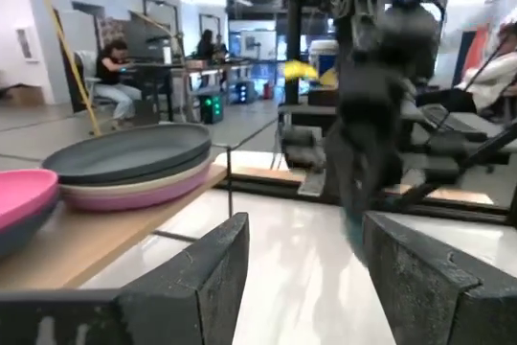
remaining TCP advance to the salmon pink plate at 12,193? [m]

Roughly 0.170 metres

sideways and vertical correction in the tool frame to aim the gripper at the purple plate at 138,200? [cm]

15.8 centimetres to the left, 7.9 centimetres down

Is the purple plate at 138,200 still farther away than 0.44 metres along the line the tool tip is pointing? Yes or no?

No

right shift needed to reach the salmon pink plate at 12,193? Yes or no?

No

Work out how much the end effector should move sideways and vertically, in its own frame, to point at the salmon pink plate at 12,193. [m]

0.264 metres to the left, 0.059 metres down

